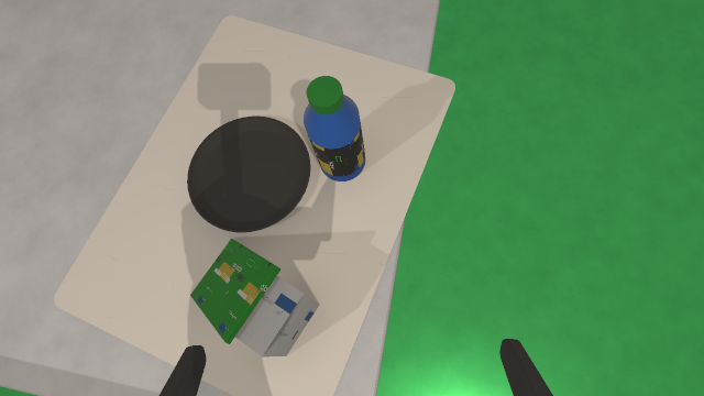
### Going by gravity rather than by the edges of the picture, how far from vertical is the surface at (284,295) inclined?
approx. 90 degrees

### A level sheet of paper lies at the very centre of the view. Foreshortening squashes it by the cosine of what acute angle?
approx. 20 degrees

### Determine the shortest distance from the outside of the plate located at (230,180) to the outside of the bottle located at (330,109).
approx. 0.009 m

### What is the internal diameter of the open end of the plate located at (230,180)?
approx. 0.135 m

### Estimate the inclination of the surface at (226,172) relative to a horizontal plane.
approx. 0 degrees

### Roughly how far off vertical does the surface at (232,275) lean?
approx. 45 degrees

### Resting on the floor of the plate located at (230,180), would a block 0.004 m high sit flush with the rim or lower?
yes

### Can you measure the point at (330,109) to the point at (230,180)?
approx. 0.184 m

